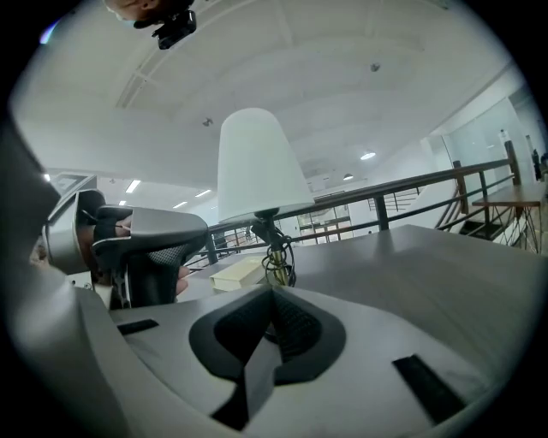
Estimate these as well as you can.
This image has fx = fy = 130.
A string stretched from the point at x=300, y=279 to the point at x=257, y=155 would measure 368 mm.
The scene depth at the point at x=257, y=155 is 159 mm.
The 3D distance between the point at x=383, y=228 and the point at x=322, y=115 comes to 3480 mm.
Measured from the camera, the point at x=300, y=279 is 379 mm away.
In this image, the depth of the point at x=177, y=143 is roughly 2040 mm.
Of the point at x=383, y=228 and the point at x=347, y=279, nearest the camera position is the point at x=347, y=279.
The scene depth at the point at x=322, y=115 is 2727 mm.
